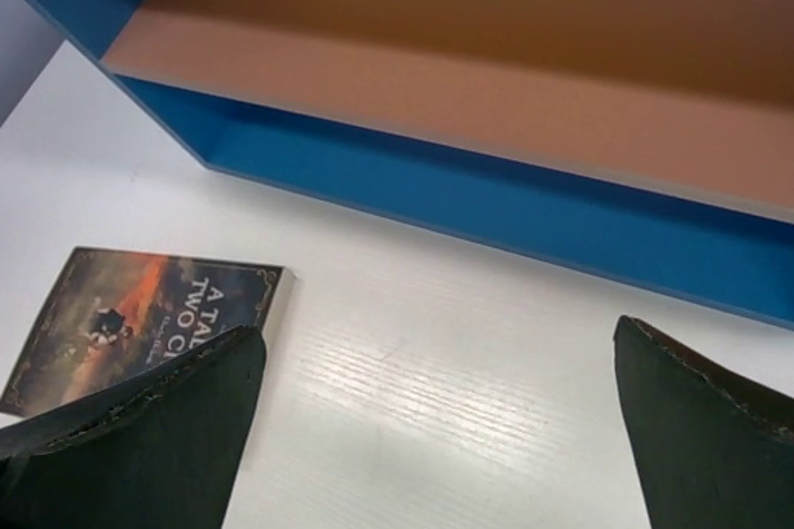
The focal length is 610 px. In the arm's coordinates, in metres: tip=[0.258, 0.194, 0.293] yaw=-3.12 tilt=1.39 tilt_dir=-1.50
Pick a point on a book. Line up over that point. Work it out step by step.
Book: at (124, 310)
Where the gripper would land: (550, 493)
Error right in the image ≈ -0.323 m
Error up in the image ≈ 0.143 m
Image right, in the arm's axes = (cos(yaw), sin(yaw)) = (cos(-3.12), sin(-3.12)) = (-1.000, -0.022)
Image up, in the arm's axes = (-sin(yaw), cos(yaw)) = (0.022, -1.000)
Move = error right × image right + error up × image up = -0.323 × (-1.000, -0.022) + 0.143 × (0.022, -1.000) = (0.326, -0.136) m
Goal = tip + move = (0.258, 0.194) + (0.326, -0.136) = (0.584, 0.058) m
Length of the move = √(0.326² + (-0.136)²) = 0.353 m
Lined up already (within 0.02 m)? 0.353 ≥ 0.02, so no
